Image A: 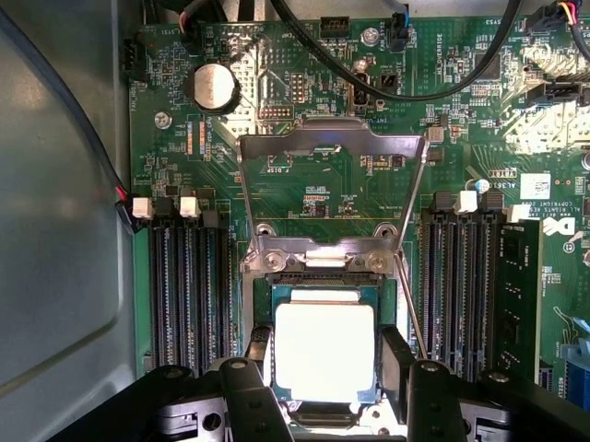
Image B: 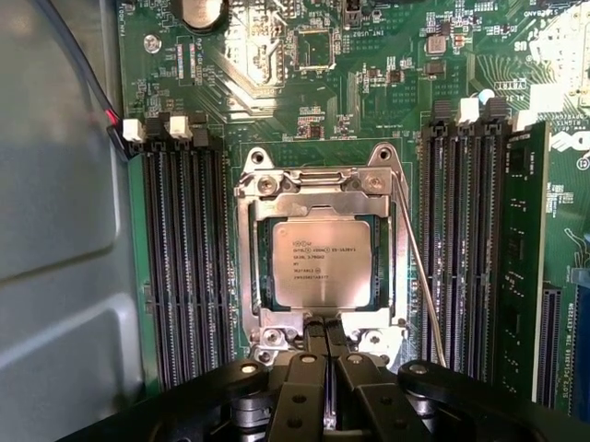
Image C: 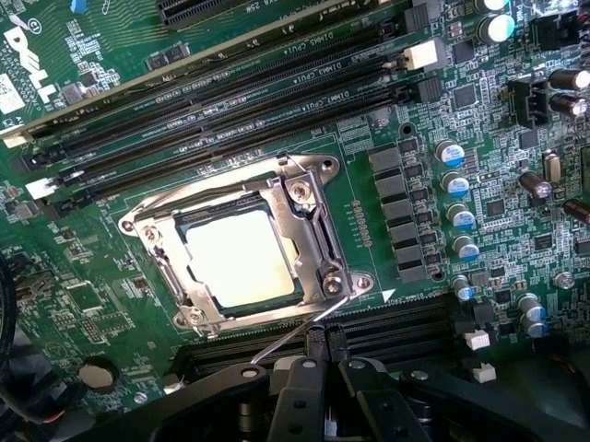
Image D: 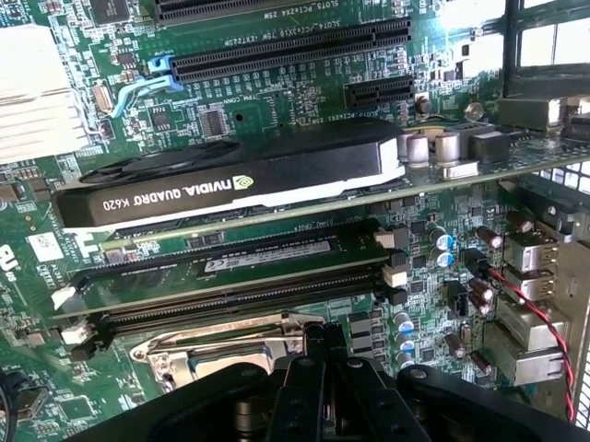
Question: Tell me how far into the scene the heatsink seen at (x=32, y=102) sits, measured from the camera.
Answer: 13.2 cm

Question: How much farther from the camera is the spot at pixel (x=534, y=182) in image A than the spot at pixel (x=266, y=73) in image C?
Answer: 3.1 cm

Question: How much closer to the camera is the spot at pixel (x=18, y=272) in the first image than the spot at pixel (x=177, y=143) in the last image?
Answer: 4.5 cm

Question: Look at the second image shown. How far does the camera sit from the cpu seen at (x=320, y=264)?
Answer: 15.9 cm

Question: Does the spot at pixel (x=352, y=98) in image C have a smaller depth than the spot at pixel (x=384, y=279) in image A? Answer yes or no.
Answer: yes

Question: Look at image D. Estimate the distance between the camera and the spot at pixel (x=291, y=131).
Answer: 13.4 cm

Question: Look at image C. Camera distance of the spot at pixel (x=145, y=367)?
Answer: 20.5 cm

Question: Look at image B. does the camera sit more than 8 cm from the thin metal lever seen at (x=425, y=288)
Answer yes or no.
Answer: yes

